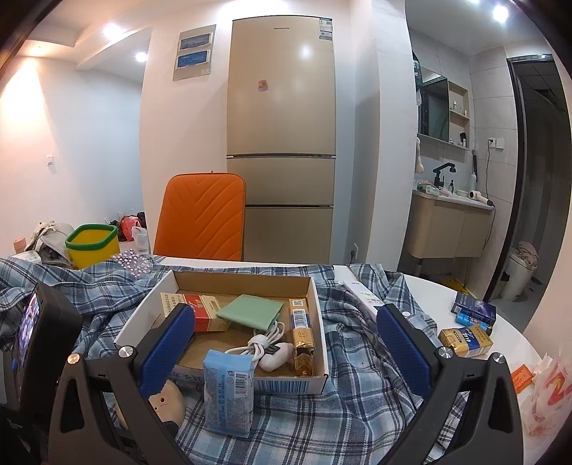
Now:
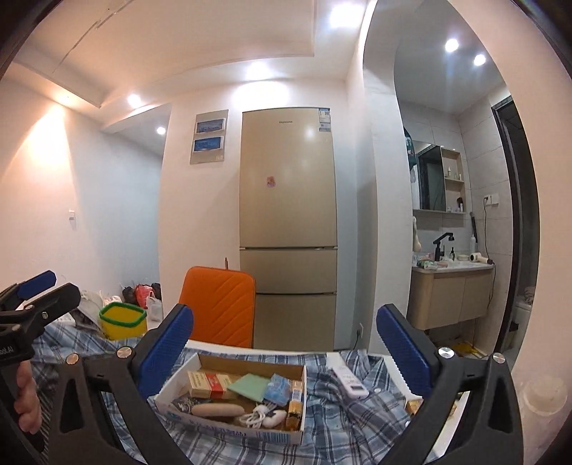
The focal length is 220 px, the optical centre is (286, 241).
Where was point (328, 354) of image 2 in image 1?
[335, 267]
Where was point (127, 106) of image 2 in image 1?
[103, 38]
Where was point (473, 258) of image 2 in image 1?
[472, 195]
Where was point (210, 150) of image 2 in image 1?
[195, 65]
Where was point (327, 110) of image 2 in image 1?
[329, 20]
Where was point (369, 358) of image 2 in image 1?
[386, 273]
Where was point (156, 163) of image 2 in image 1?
[137, 91]
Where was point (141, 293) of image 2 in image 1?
[127, 224]
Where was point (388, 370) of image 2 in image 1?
[410, 292]
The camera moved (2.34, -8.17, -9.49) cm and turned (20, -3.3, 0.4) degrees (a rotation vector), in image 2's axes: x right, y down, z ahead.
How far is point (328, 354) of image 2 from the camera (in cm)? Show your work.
Same point in image 1: (335, 267)
Lens distortion: too large to triangulate
Estimated depth: about 50.4 cm
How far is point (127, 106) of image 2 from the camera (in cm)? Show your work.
Same point in image 1: (103, 38)
Lens distortion: too large to triangulate
Estimated depth: about 165.0 cm
